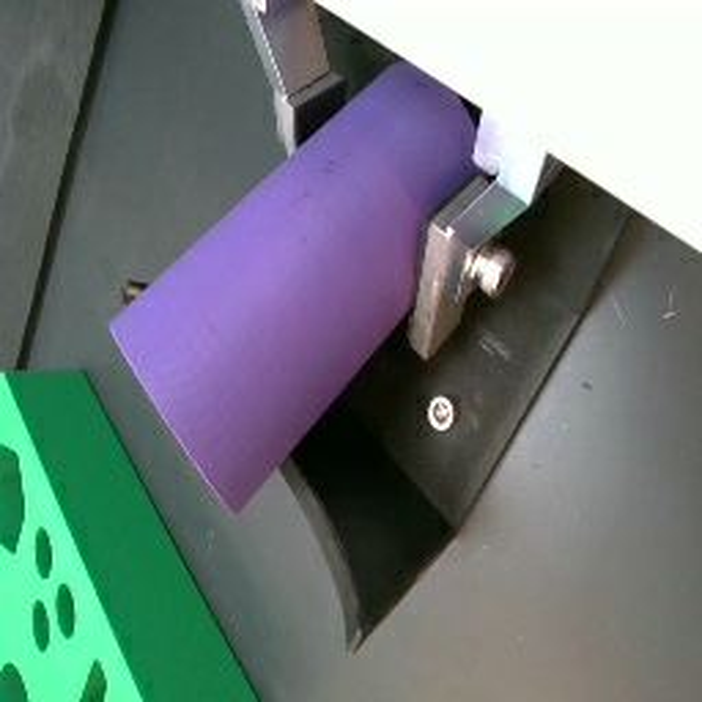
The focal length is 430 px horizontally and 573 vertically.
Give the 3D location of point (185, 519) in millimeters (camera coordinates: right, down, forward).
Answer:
(-92, 73, 250)

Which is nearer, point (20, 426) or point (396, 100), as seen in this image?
point (396, 100)

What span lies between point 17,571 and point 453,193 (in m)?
0.297

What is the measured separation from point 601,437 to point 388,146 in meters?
0.098

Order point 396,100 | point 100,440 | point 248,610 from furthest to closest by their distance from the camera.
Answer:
point 100,440, point 248,610, point 396,100

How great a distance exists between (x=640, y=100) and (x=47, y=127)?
36.4cm

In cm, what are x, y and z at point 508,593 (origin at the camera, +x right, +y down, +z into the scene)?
(6.0, 6.5, 15.3)

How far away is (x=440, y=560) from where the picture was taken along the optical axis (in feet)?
0.550

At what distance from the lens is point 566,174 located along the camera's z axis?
0.437 ft

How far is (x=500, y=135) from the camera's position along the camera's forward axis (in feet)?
0.337

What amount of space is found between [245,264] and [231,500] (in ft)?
0.152

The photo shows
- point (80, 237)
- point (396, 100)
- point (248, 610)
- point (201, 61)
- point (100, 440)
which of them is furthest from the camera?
point (80, 237)

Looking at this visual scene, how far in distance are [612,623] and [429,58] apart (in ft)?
0.458

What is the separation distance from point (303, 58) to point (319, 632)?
0.587 feet

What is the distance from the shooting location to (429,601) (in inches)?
6.69

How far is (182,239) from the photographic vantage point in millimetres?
252

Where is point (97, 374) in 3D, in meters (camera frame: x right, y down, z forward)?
(-0.174, 0.011, 0.303)

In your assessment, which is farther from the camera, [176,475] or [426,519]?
[176,475]

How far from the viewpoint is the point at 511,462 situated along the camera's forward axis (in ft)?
0.502

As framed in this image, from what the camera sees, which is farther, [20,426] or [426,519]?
[20,426]

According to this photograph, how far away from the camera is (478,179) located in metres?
0.117

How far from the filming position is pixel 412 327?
13.9cm

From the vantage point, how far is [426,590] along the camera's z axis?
0.170 meters
